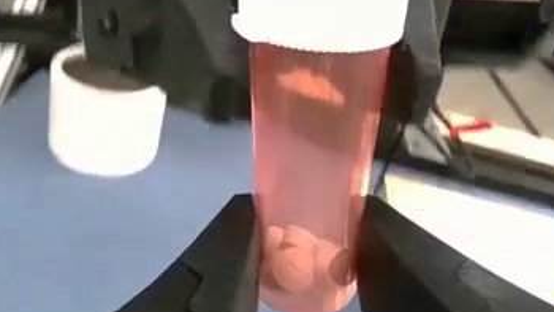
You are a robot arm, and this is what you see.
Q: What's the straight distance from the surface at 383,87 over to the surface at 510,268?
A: 34.6 cm
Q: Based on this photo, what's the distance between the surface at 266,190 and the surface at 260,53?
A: 2.6 cm
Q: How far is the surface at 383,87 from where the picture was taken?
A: 8.0 cm
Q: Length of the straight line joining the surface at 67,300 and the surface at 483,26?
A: 27.8 cm
